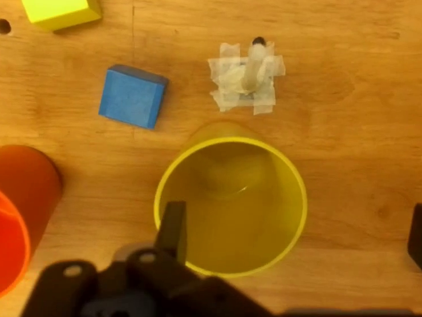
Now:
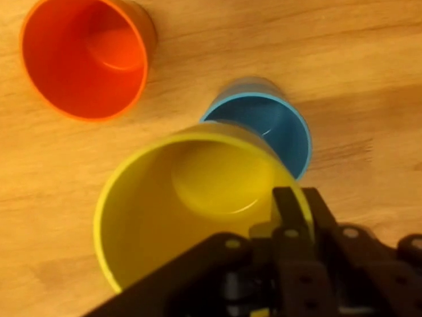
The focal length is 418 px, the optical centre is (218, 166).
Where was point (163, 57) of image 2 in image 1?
[65, 212]
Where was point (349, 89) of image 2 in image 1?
[252, 283]
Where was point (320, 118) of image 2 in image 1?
hidden
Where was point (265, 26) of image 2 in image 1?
hidden
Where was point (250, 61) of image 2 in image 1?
hidden
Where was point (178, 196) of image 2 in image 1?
out of view
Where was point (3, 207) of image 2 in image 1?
out of view
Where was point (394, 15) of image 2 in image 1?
[306, 228]
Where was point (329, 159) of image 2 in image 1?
out of view
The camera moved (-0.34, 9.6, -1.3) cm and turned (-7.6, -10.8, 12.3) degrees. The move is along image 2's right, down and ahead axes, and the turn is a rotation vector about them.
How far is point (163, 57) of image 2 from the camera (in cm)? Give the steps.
In image 1: (65, 212)
Lens distortion: small
With the camera's turn undone = (65, 212) rotated by (7.6, 10.8, -12.3) degrees = (157, 177)
Shift in y = 177 - 57 = 120 px
Pixels from centre = 177 - 166 = 11 px
Depth = (focal length × move down - pixels from centre × move ahead) / shift = (418 × 9.6 - 11 × (-1.3)) / 120 = (4012.8 - (-14.3)) / 120 = 4027.1 / 120 = 33.6 cm
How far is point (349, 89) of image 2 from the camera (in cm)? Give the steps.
In image 1: (252, 283)
Lens distortion: small
With the camera's turn undone = (252, 283) rotated by (7.6, 10.8, -12.3) degrees = (350, 210)
Shift in y = 210 - 89 = 121 px
Pixels from centre = 210 - 166 = 44 px
Depth = (focal length × move down - pixels from centre × move ahead) / shift = (418 × 9.6 - 44 × (-1.3)) / 121 = (4012.8 - (-57.2)) / 121 = 4070 / 121 = 33.6 cm
